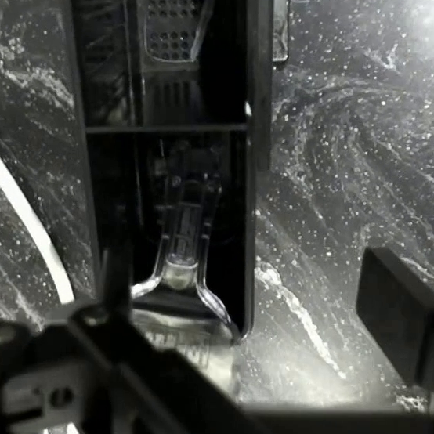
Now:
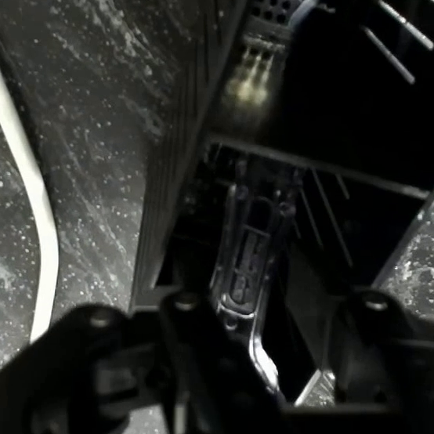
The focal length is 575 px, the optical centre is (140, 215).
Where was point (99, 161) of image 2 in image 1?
[86, 209]
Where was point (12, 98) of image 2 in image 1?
[11, 173]
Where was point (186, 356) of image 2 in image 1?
on the gripper
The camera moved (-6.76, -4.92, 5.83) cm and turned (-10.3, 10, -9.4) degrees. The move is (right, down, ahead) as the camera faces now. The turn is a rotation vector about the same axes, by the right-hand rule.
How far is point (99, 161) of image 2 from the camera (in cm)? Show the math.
Same point in image 1: (86, 209)
Lens distortion: small
With the camera's turn undone = (86, 209) rotated by (10.3, -10, 9.4) degrees = (-9, 85)
Shift in x = -9 − 99 = -108 px
Pixels from centre = -9 − 140 = -149 px
Depth = (focal length × move right − pixels from centre × move ahead) ÷ shift = (575 × (-6.76) − (-149) × 5.83) ÷ (-108) = (-3887 − (-868.67)) ÷ (-108) = -3018.33 ÷ (-108) = 27.9 cm
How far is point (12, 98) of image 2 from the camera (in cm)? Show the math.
Same point in image 1: (11, 173)
Lens distortion: small
With the camera's turn undone = (11, 173) rotated by (10.3, -10, 9.4) degrees = (-88, 30)
Shift in x = -88 − 12 = -100 px
Pixels from centre = -88 − 140 = -228 px
Depth = (focal length × move right − pixels from centre × move ahead) ÷ shift = (575 × (-6.76) − (-228) × 5.83) ÷ (-100) = (-3887 − (-1329.24)) ÷ (-100) = -2557.76 ÷ (-100) = 25.6 cm
